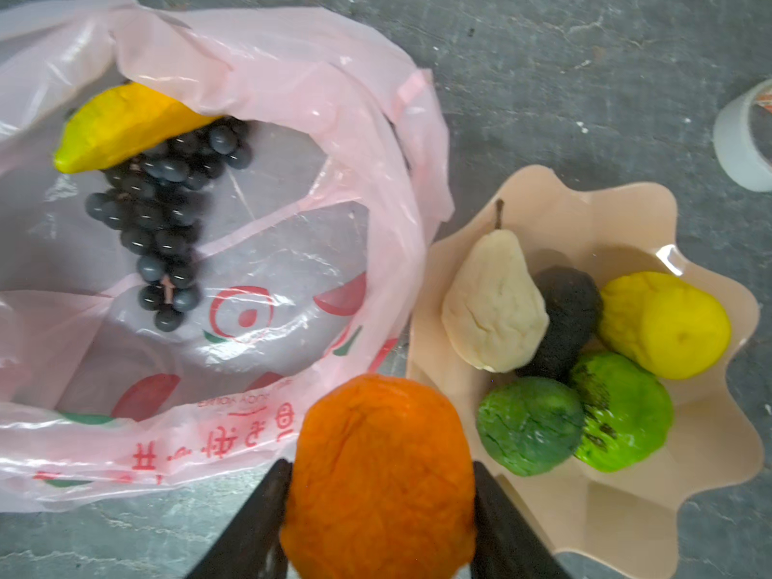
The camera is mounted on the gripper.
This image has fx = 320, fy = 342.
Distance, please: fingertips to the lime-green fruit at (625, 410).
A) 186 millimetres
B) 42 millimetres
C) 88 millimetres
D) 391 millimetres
A
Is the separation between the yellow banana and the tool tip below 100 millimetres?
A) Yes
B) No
B
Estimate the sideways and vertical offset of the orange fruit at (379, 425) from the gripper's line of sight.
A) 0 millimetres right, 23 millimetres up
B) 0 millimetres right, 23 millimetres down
A
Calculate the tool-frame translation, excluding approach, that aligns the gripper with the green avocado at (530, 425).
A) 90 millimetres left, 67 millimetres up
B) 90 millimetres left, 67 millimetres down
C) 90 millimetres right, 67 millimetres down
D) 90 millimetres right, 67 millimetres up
C
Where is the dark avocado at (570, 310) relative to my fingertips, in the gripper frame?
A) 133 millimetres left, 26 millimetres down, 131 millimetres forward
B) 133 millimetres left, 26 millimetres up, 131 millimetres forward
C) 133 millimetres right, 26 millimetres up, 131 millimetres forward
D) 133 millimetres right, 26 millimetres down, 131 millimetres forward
D
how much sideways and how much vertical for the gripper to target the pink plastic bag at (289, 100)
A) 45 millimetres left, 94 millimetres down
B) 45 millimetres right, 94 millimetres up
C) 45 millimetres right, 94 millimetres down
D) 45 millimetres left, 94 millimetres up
D
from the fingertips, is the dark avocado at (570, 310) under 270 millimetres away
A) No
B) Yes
B
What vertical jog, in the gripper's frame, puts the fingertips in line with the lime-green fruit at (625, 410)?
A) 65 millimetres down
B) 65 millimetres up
A
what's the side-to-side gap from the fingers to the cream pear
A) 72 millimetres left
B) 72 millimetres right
B
